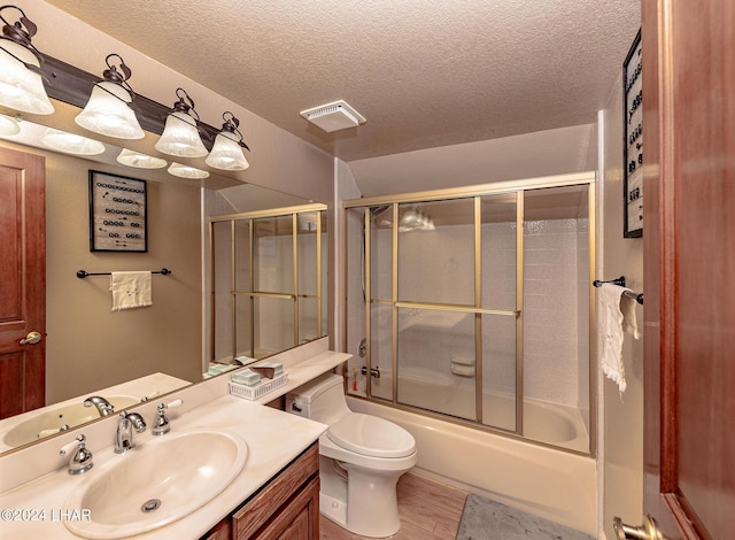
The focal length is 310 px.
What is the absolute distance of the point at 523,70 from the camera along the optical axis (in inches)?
54.4

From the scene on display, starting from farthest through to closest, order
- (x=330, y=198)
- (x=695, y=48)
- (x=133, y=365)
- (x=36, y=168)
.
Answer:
(x=330, y=198) → (x=133, y=365) → (x=36, y=168) → (x=695, y=48)

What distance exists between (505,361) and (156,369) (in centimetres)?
257

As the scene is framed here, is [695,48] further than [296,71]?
No

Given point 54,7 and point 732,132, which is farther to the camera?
point 54,7

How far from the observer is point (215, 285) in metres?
1.66

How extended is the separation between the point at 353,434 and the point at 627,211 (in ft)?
5.87

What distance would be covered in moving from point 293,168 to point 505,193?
143cm

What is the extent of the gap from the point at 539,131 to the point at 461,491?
243 centimetres

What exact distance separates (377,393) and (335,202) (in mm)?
1689

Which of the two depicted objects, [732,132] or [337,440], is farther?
[337,440]

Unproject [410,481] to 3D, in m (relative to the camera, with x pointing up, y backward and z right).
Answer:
(-1.48, -2.13, 0.30)

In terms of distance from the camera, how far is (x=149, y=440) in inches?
45.1

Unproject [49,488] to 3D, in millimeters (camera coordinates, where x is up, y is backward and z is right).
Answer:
(-645, -902, -936)

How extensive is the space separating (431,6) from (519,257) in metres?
1.52

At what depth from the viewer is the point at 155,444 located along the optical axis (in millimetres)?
1121

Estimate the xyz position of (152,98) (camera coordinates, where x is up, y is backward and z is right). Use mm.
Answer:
(724, -1290, -908)

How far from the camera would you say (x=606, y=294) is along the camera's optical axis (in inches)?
49.8

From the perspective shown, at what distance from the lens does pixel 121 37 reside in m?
1.16

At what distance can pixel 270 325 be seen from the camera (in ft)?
6.59

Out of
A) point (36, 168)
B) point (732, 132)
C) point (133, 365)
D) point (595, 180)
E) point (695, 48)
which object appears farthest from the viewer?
point (595, 180)

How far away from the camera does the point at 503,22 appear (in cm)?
110

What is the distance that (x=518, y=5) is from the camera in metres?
1.03
